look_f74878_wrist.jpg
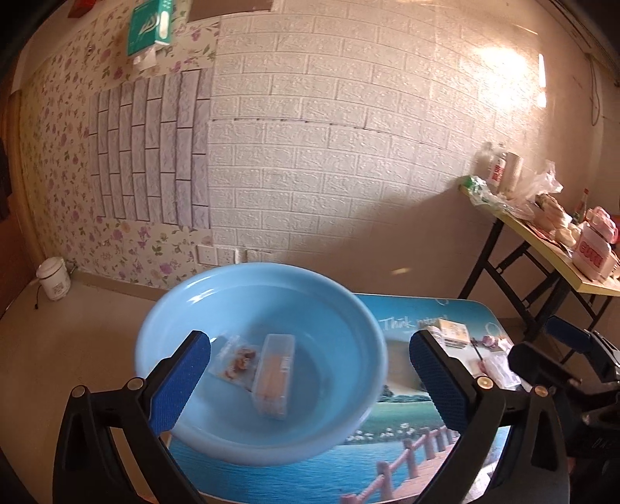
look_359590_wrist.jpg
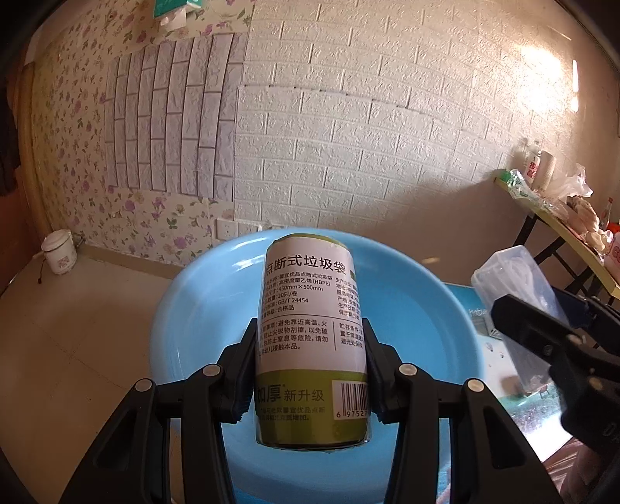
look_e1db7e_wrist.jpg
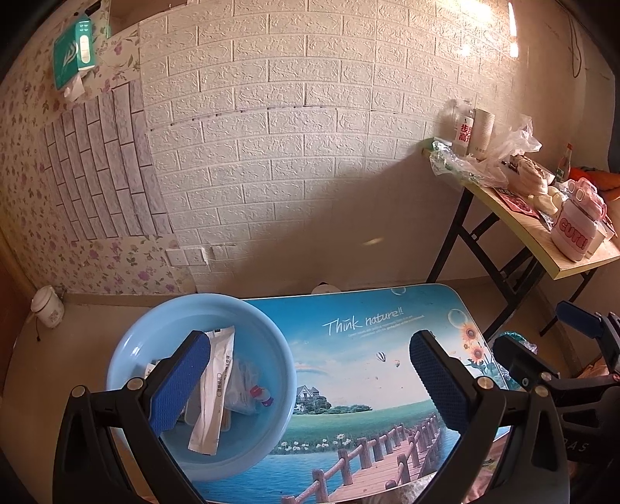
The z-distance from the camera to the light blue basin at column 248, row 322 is 30.7 cm.
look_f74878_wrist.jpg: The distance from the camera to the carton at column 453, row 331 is 34.5 cm.
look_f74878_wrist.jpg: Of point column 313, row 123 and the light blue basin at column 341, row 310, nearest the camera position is the light blue basin at column 341, row 310.
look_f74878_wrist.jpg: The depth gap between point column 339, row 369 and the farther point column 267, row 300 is 6.3 cm.
